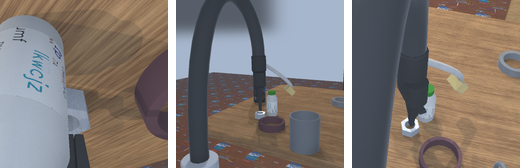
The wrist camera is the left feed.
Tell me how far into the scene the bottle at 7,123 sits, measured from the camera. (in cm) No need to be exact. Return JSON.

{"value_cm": 4}

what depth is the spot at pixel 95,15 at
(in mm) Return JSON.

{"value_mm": 94}

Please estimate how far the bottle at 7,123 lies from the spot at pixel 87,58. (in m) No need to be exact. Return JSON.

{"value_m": 0.08}

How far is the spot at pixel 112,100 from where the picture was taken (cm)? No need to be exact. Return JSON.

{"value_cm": 15}

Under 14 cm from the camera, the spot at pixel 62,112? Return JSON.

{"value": true}

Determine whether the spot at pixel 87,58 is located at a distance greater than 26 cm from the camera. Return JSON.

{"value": false}

